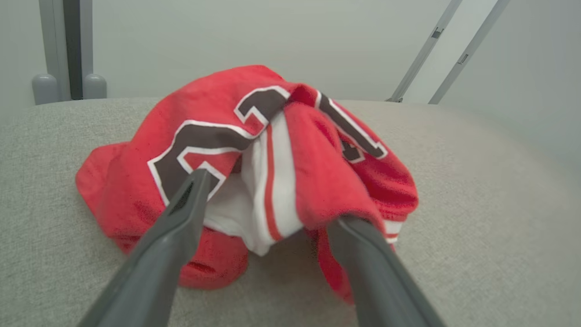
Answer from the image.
1. How far away does the crumpled jersey at pixel x=200, y=137 sit from the point where this was shot? Answer in mm.
It's roughly 130 millimetres from the lens.
2. Of the two, the seat at pixel x=478, y=260 and the surface at x=229, y=188, which is closest to the camera?
The surface at x=229, y=188, I think.
3. Pick the farther one: the surface at x=201, y=119 or the surface at x=344, y=68.
The surface at x=344, y=68 is farther.
4. How far does the surface at x=265, y=159 lie from the point of view of this shot? Answer in mm.
It's 121 millimetres away.
5. The surface at x=412, y=91 is how far from the camera? Answer in mm.
1275 millimetres.
